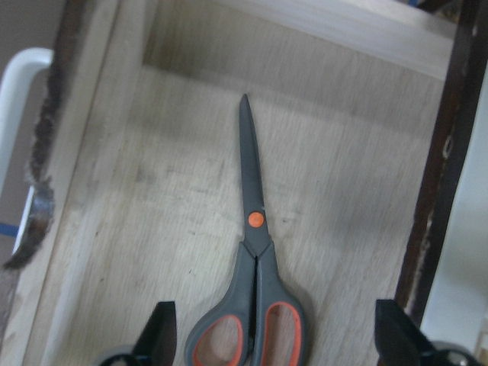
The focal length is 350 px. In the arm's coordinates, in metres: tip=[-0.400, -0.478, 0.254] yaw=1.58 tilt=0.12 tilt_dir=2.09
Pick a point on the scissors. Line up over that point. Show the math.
Scissors: pixel (256, 291)
Going straight down, the gripper lands at: (249, 257)
Offset right in the picture ≈ 0.006 m
Offset up in the picture ≈ -0.026 m
Picture right, in the arm's axes = (cos(yaw), sin(yaw)) = (cos(1.58), sin(1.58)) = (-0.009, 1.000)
Picture up, in the arm's axes = (-sin(yaw), cos(yaw)) = (-1.000, -0.009)
Move = offset right × picture right + offset up × picture up = 0.006 × (-0.009, 1.000) + (-0.026) × (-1.000, -0.009) = (0.026, 0.006) m
Target = tip + move = (-0.400, -0.478) + (0.026, 0.006) = (-0.374, -0.472) m
Distance to move = √(0.026² + 0.006²) = 0.027 m
Lined up before moving (within 0.02 m)? 0.027 ≥ 0.02, so no
